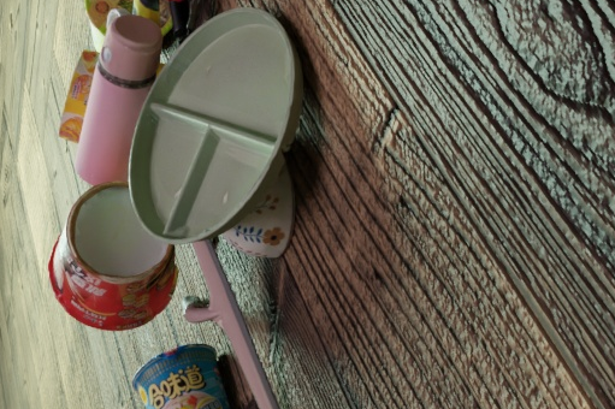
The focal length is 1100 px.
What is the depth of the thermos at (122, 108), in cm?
117.9
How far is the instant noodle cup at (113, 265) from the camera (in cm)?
112.3
